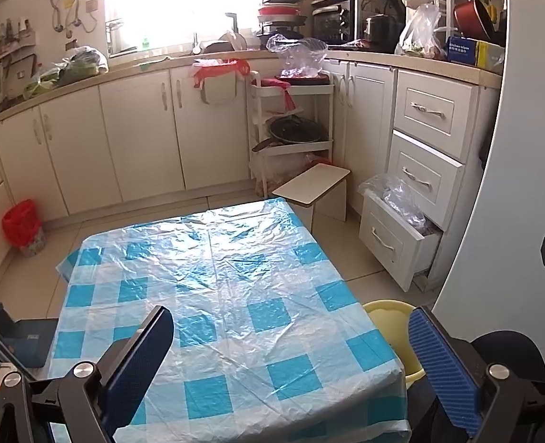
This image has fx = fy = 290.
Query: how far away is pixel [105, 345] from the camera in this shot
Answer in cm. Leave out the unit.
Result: 36.6
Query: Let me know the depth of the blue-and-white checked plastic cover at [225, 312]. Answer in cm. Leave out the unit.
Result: 42.8
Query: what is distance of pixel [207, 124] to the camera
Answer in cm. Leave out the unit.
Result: 141.1
